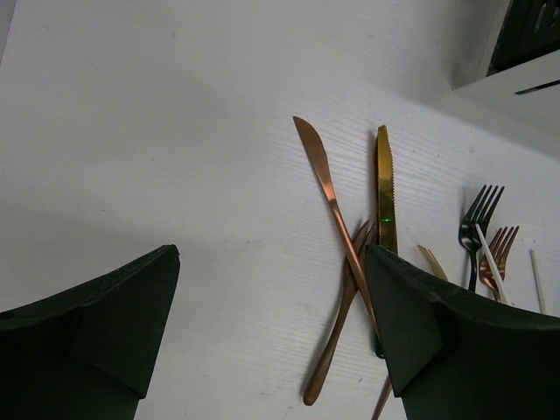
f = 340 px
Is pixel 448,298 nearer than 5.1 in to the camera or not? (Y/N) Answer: Y
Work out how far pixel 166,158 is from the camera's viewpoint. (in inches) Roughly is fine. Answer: approximately 10 in
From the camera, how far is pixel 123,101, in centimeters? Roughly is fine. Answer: approximately 25 cm
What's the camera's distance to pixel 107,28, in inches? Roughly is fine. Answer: approximately 10 in
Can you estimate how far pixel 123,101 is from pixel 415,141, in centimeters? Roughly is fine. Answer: approximately 23 cm
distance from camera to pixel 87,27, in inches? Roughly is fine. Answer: approximately 9 in
